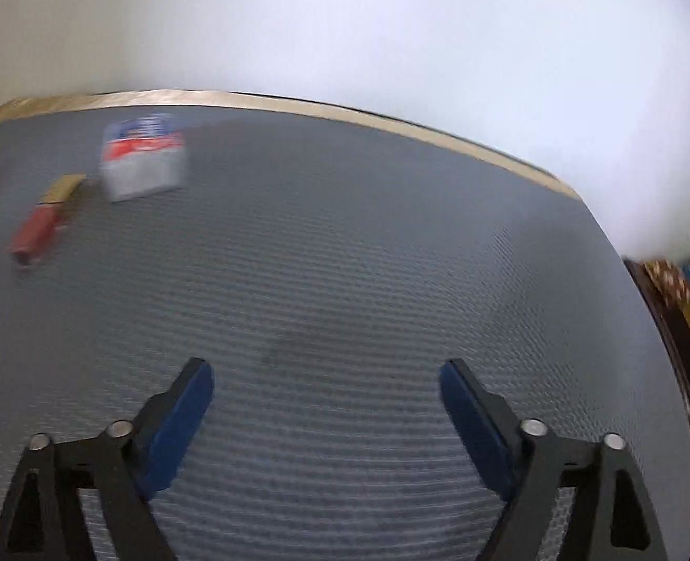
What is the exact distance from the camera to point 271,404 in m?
0.12

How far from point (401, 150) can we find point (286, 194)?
5.69 inches

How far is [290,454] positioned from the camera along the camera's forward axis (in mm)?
107

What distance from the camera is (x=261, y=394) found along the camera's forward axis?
12.1cm

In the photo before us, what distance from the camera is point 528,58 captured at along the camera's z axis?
11.21 inches

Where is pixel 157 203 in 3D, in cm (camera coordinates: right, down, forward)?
(-12.2, -5.1, 18.2)

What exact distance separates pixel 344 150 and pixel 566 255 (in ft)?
0.75

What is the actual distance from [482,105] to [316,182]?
11.28 inches

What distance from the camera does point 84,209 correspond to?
0.17 metres

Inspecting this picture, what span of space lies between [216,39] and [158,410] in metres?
0.42

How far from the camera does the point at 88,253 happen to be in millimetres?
145

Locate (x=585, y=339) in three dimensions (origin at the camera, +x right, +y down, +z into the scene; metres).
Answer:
(0.175, 0.043, 0.183)

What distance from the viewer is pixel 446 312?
0.17 meters

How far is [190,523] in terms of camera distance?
8.0 centimetres

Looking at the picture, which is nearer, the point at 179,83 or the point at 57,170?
the point at 57,170

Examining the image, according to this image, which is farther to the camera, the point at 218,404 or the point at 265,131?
the point at 265,131

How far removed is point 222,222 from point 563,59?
1.469 ft

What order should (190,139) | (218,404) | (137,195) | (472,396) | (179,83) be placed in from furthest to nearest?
(179,83), (190,139), (137,195), (218,404), (472,396)

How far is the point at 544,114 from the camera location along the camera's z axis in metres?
0.34

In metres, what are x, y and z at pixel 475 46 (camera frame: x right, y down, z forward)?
(0.164, -0.280, 0.291)

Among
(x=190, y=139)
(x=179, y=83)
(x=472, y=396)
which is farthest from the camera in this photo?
(x=179, y=83)

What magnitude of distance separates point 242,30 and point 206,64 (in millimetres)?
68
